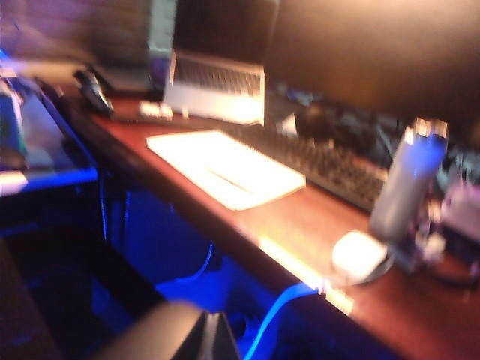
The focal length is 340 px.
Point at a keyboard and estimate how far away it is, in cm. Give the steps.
Location: (190, 71)
Opposite edges: (175, 69), (260, 87)
Size in pixels = √((260 - 175)² + (87 - 69)²) = 87 px
Real size ≈ 26.5 cm
Depth = focal length · real size / size in pixels = 340 · 26.5 / 87 = 103.6 cm
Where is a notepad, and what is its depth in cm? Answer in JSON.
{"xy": [235, 174], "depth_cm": 70.1}
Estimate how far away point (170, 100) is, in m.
1.000
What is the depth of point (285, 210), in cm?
62.8
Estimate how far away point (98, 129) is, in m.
0.822
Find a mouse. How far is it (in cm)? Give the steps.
Location: (12, 160)
Opposite edges: (13, 149), (13, 169)
Size in pixels = 169 - 149 = 20 px
Real size ≈ 5.0 cm
Depth = focal length · real size / size in pixels = 340 · 5.0 / 20 = 85.0 cm
